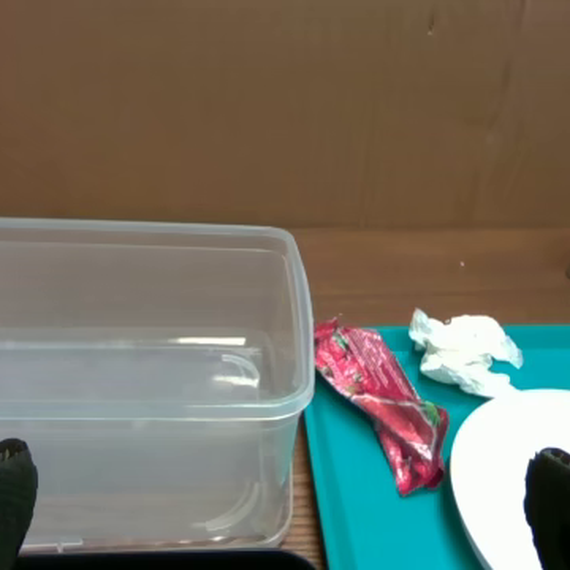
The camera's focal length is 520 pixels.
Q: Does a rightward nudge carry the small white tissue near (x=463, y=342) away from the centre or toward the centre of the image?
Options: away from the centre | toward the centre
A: away from the centre
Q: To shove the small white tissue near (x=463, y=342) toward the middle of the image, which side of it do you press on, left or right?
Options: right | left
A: right
